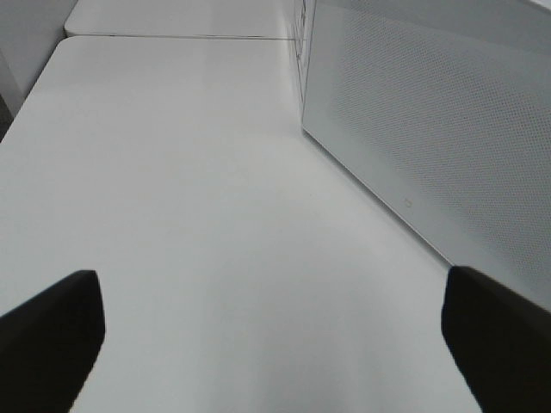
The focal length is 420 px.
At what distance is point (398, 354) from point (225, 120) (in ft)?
1.122

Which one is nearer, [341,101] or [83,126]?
[341,101]

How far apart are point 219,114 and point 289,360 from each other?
329 mm

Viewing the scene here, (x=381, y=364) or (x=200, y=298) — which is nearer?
(x=381, y=364)

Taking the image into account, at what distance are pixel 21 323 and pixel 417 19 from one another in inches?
12.63

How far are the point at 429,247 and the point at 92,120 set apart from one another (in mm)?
425

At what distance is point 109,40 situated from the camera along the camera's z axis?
675 mm

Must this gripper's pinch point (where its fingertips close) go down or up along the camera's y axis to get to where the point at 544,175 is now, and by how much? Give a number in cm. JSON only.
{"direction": "up", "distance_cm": 3.9}

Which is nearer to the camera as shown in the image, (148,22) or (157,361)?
(157,361)

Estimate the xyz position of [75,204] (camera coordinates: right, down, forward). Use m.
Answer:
(-0.205, 0.017, 0.442)

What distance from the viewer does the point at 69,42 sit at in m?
0.668

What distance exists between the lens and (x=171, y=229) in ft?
1.389

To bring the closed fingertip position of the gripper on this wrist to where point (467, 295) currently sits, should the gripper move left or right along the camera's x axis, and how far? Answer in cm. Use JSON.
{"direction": "right", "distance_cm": 4.9}

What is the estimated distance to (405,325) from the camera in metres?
0.360

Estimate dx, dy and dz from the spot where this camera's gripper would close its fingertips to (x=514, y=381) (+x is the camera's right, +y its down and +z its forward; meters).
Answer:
(0.051, 0.009, -0.030)

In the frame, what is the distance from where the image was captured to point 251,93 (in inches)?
23.19

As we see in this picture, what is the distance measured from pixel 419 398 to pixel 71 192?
38.2 cm

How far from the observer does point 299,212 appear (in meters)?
0.444

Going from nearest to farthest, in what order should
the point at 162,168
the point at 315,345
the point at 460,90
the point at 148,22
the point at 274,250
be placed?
1. the point at 460,90
2. the point at 315,345
3. the point at 274,250
4. the point at 162,168
5. the point at 148,22

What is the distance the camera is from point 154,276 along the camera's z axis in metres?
0.385

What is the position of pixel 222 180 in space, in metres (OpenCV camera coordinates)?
(-0.057, -0.008, 0.473)

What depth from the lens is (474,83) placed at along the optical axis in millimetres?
300

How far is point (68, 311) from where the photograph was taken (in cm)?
10.1

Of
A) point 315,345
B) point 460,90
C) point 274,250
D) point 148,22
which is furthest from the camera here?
point 148,22

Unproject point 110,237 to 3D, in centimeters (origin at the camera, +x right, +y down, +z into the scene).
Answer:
(-15.8, 4.9, 41.4)

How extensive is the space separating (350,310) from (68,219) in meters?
0.288

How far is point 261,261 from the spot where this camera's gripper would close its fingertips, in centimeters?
28.2
